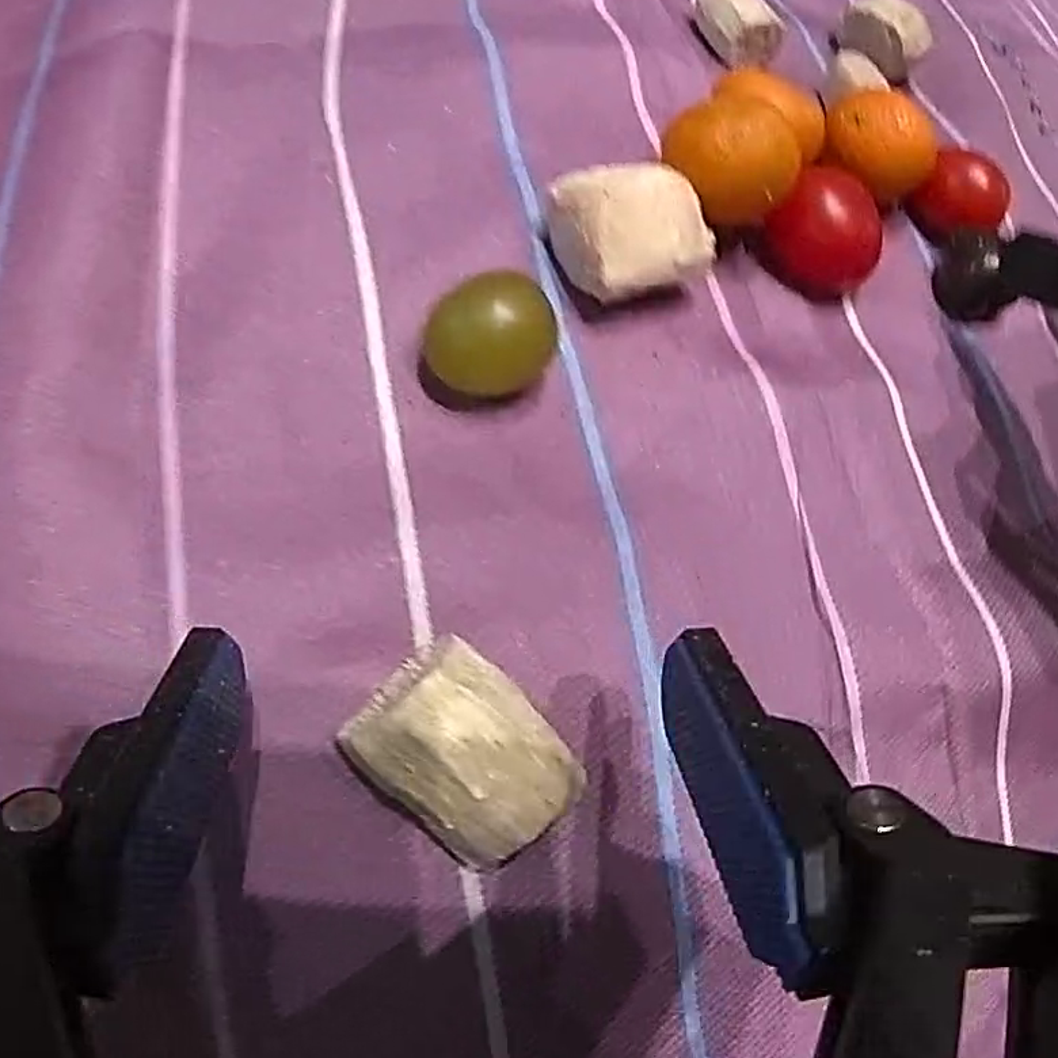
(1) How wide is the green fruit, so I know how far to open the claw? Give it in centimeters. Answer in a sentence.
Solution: Side to side, the width of the green fruit is about 2.7cm.
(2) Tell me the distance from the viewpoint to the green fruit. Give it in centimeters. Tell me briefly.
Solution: The camera depth at the green fruit is 16.2cm.
